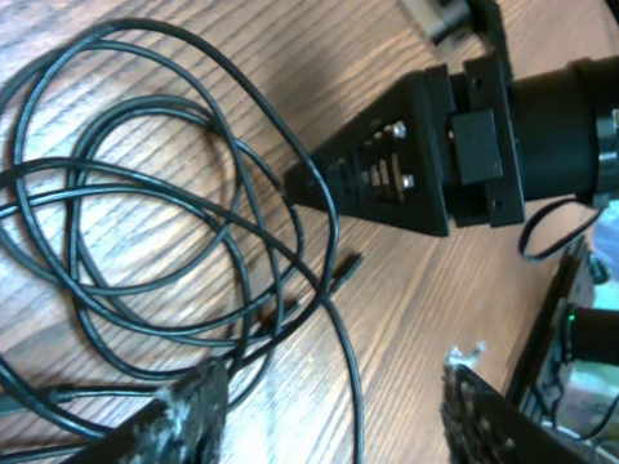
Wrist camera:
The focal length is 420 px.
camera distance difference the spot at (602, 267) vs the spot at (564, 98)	397 mm
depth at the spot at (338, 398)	290 mm
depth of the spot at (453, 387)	86 mm
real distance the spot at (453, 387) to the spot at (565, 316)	464 mm
